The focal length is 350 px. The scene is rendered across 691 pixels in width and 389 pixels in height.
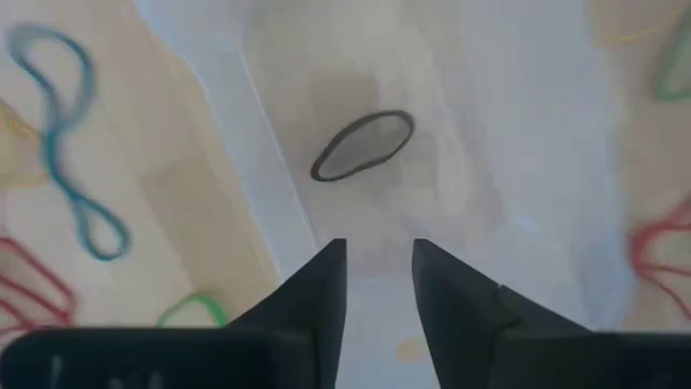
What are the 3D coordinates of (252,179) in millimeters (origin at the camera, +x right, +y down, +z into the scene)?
(-55, -9, 213)

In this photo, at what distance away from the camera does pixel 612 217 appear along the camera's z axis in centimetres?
21.5

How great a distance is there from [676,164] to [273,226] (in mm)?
245

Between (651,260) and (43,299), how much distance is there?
40.1 cm

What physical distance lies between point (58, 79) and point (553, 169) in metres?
0.294

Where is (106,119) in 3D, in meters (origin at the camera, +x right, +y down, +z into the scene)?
(-0.140, -0.044, 0.206)

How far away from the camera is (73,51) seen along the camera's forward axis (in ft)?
0.645

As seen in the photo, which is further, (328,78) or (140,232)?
(140,232)

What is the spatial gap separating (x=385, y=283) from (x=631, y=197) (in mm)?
159

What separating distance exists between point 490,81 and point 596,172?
86 mm

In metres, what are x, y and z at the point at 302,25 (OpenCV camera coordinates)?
(-0.022, -0.092, 0.189)

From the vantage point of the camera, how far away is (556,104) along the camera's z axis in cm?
19.9

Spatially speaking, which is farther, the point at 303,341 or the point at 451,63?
the point at 451,63

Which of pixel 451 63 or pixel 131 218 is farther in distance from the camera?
pixel 131 218

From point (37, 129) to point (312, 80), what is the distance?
16.8 cm

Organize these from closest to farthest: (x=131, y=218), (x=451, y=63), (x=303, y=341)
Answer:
1. (x=303, y=341)
2. (x=451, y=63)
3. (x=131, y=218)

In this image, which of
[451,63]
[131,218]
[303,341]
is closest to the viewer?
[303,341]

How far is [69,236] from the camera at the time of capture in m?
0.224

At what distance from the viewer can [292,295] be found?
2.62 inches

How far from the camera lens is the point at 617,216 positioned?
0.704ft

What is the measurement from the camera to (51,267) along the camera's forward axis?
0.755 feet

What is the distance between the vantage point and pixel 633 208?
21.3 centimetres

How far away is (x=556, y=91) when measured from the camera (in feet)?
0.647
